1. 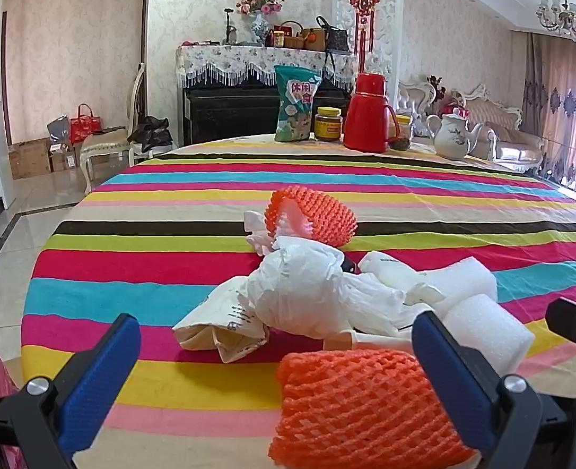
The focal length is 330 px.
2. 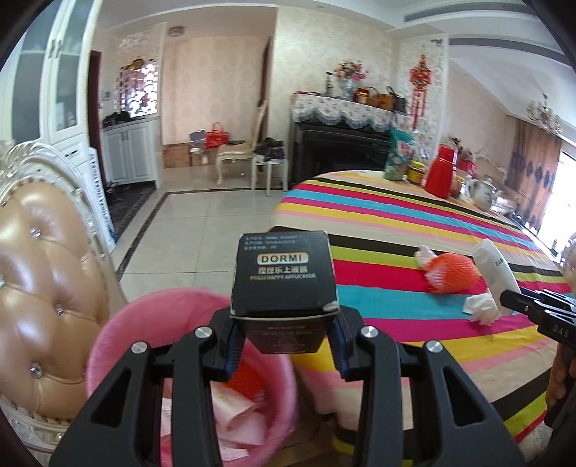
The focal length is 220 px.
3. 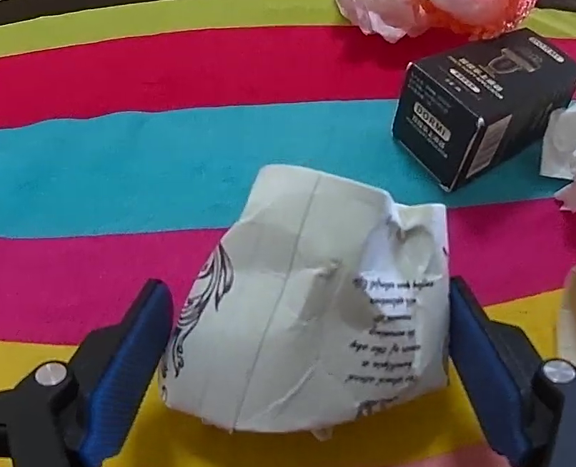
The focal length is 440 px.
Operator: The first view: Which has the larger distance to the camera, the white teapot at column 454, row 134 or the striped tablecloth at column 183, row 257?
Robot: white teapot
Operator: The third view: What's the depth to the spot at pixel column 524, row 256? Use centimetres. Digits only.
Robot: 15.1
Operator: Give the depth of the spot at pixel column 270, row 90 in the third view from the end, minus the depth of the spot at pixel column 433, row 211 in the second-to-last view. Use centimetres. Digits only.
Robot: 176.7
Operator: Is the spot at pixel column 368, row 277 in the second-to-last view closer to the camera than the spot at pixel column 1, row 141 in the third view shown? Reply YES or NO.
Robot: NO
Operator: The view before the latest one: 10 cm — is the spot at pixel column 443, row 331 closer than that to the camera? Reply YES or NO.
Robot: NO
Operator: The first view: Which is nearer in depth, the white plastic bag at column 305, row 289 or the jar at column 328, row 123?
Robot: white plastic bag
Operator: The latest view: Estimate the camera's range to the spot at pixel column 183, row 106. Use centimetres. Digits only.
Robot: 18.9
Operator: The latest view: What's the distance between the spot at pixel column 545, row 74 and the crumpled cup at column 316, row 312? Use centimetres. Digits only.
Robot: 14.2
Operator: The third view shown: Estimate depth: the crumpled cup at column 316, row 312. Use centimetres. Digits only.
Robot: 9.2
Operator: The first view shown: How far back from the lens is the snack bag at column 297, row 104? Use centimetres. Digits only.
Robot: 91.3
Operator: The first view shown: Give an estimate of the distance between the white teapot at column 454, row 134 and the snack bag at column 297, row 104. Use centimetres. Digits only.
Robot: 50.5
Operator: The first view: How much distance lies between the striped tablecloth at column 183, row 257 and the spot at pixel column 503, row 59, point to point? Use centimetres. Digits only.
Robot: 590.9
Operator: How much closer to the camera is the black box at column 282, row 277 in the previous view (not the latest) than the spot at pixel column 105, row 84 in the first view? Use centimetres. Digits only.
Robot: 309.5
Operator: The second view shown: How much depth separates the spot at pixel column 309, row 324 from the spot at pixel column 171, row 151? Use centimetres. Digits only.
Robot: 318.2
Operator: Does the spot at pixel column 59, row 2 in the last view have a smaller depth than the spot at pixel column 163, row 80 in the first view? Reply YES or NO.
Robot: YES
